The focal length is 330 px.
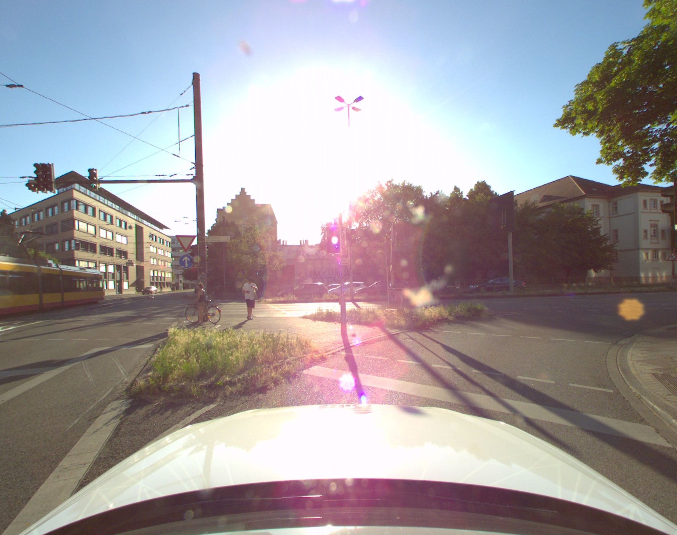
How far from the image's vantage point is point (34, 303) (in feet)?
65.9

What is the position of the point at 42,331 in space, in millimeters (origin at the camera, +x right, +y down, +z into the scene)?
(-10567, 2266, 11674)

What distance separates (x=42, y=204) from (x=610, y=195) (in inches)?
3869

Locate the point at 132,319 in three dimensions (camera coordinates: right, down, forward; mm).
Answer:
(-9457, 2390, 15039)

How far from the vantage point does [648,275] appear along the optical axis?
43986 millimetres

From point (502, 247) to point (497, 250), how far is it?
2.13ft

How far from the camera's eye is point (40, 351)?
7.97 m

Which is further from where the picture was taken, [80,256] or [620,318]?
[80,256]

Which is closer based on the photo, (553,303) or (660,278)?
(553,303)

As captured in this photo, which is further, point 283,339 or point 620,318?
point 620,318

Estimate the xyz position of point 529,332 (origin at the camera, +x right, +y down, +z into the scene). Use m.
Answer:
(5.69, 1.90, 9.65)

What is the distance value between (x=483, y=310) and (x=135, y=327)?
14.1m

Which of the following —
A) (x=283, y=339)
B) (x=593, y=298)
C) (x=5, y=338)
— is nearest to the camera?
(x=283, y=339)

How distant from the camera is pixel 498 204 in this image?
24.3m

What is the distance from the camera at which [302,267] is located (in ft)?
165

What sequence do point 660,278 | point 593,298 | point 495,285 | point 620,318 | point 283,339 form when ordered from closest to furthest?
point 283,339 → point 620,318 → point 593,298 → point 495,285 → point 660,278

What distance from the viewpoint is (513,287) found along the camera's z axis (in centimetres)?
2385

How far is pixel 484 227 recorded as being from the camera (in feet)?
130

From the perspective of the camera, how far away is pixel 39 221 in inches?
2576

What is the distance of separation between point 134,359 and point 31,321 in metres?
13.0

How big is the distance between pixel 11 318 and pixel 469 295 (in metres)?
26.8

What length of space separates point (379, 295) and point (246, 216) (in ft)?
192

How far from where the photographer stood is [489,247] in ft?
136
